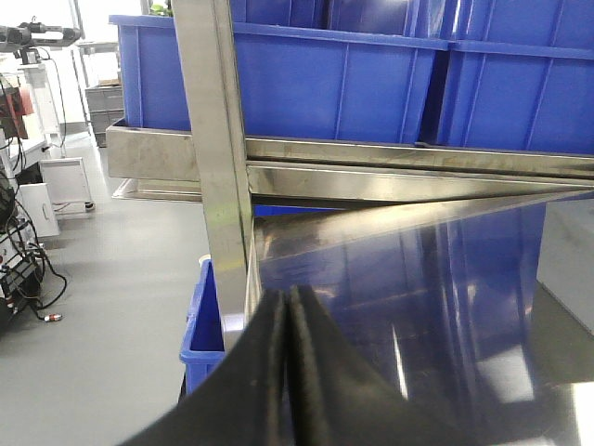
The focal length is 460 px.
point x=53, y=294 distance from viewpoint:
80 in.
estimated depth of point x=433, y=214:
24 in.
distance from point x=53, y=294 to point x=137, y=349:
25 in.
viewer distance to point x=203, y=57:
23 in.
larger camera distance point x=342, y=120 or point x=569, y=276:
Point x=342, y=120.
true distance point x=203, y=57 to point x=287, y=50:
5 in.
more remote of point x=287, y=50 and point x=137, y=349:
Point x=137, y=349.
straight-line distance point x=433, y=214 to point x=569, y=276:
9 in.
